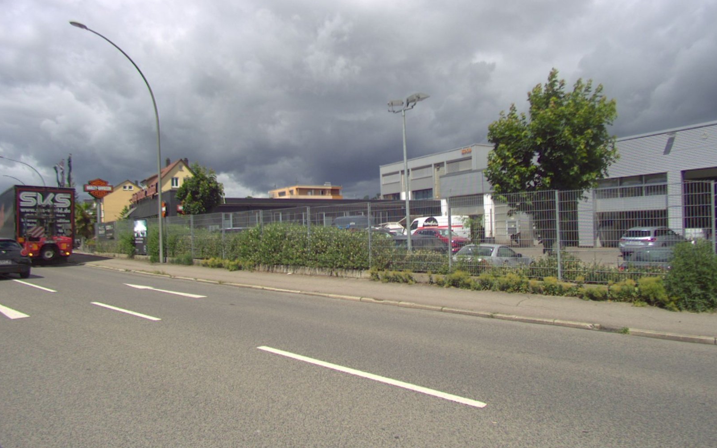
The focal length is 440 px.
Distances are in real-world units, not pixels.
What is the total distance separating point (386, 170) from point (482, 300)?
63884mm

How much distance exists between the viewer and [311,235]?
14.3m

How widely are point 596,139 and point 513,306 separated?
5.01m

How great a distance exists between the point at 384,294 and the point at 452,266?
198cm

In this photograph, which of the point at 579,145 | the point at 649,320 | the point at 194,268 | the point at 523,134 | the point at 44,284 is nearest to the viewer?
the point at 649,320

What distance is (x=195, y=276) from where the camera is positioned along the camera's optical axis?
50.1 ft

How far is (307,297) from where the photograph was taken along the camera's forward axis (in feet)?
34.8

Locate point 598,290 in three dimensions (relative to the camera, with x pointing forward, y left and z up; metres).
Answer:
(8.65, -4.55, -1.23)

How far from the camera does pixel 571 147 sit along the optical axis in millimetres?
10687

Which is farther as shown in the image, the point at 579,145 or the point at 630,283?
the point at 579,145

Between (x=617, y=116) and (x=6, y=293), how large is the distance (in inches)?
630

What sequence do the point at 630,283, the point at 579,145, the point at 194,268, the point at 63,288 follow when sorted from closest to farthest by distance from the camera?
the point at 630,283, the point at 579,145, the point at 63,288, the point at 194,268

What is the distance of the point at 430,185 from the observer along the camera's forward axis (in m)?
64.0

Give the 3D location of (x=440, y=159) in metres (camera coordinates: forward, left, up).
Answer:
(61.80, -11.22, 8.58)

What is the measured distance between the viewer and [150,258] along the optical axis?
842 inches

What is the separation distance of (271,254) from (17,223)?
590 inches

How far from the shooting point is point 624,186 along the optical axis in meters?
8.73

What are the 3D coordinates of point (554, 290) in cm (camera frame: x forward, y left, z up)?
(934, -404, -134)

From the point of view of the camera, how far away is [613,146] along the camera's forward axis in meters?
11.6

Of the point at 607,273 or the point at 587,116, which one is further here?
the point at 587,116

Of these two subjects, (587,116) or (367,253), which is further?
(367,253)

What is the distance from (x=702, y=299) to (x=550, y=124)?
502 cm

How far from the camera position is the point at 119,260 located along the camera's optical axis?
2428 centimetres
